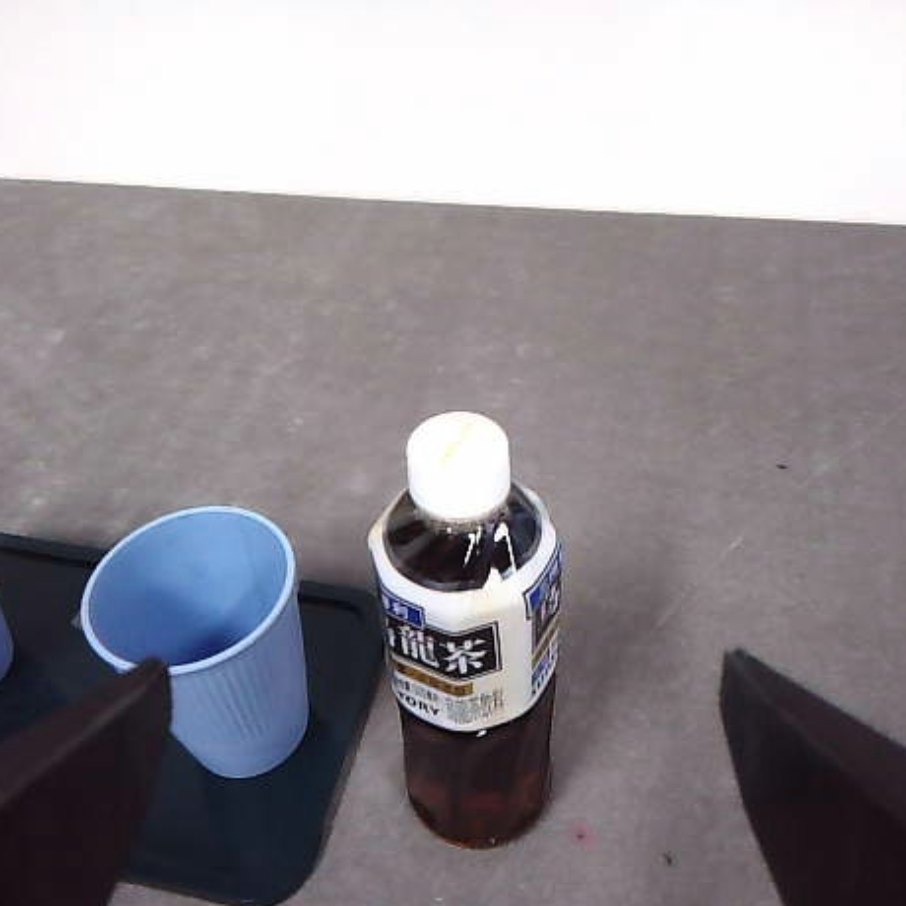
Operator: alignment move for the tray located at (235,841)? (in centimeters)
Robot: Translate 9 cm to the left and 21 cm down.
Operator: Are the gripper fingertips closer than 6.5 cm to the bottle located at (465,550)?
Robot: No.
Operator: if the hand moves 30 cm straight ahead, does it still fall short of the tray
Robot: No.
